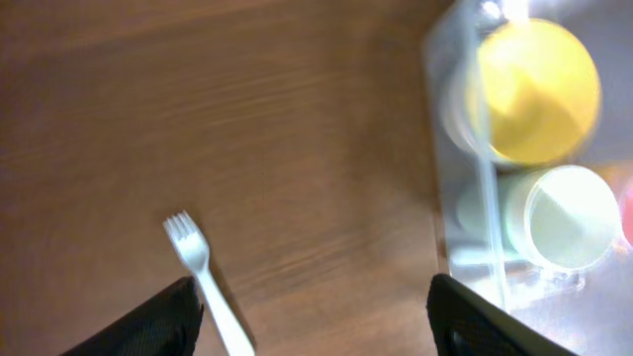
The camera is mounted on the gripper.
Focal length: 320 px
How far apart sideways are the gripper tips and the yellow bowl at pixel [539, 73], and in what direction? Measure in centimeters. right by 21 cm
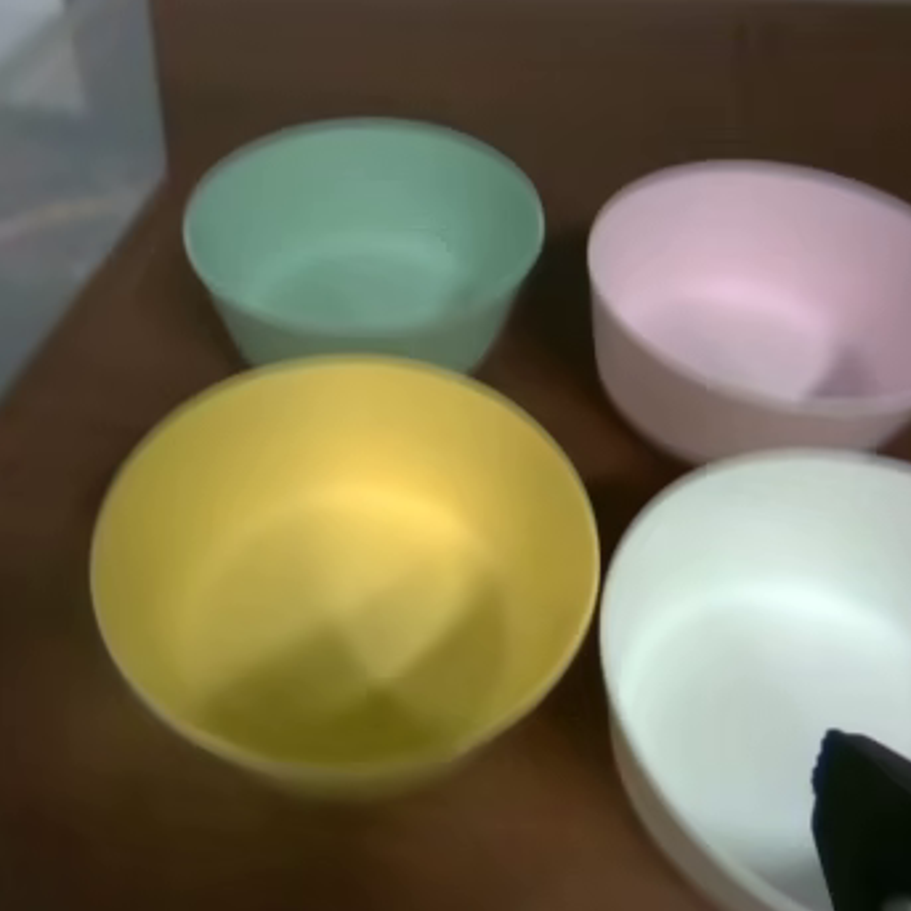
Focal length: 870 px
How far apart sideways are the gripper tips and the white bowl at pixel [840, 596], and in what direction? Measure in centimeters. right by 13 cm
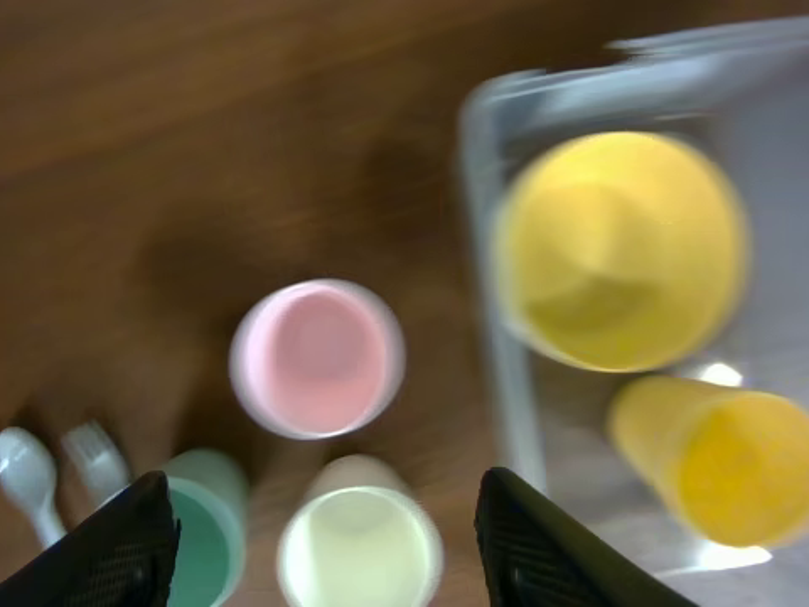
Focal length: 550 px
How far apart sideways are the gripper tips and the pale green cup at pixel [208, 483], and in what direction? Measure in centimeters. left by 6 cm
